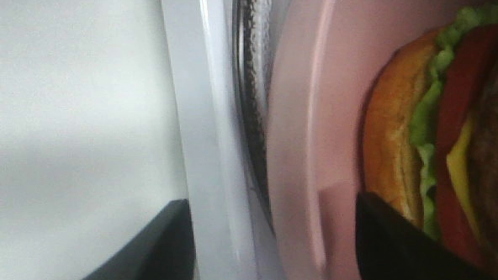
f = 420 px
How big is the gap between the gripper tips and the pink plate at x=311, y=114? 4 cm
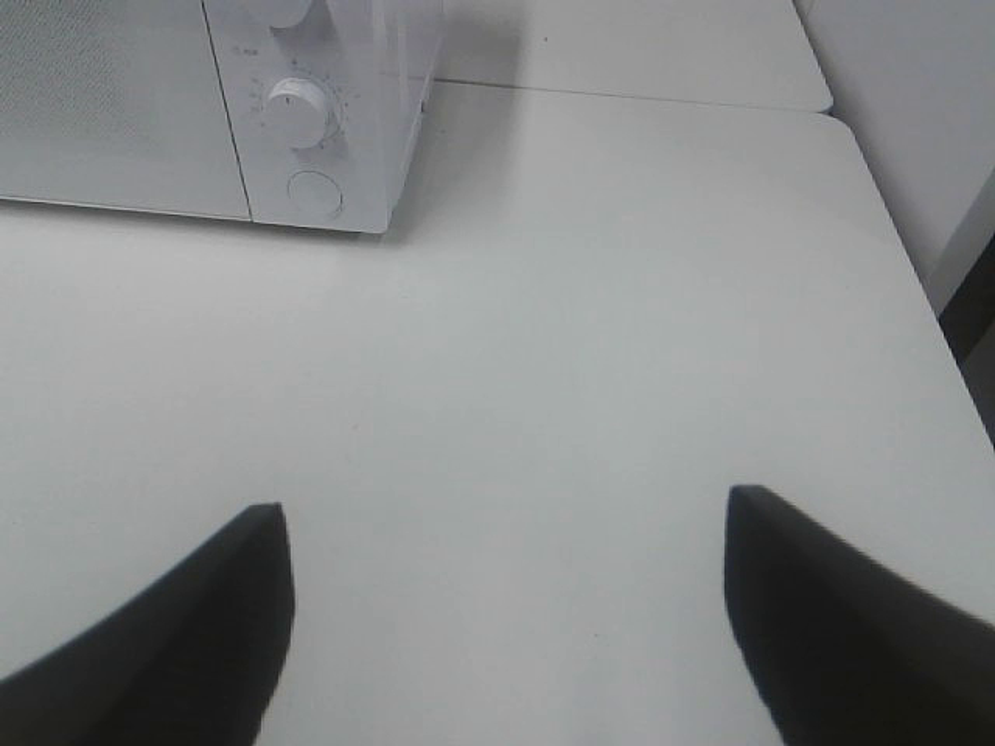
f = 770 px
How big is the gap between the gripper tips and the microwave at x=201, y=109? 44 cm
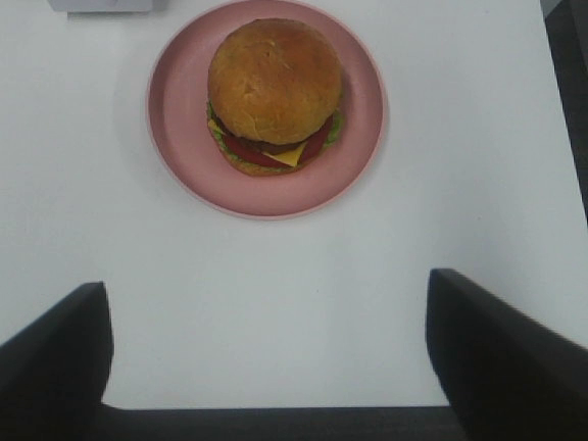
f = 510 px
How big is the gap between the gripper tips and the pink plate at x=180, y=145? 34 cm
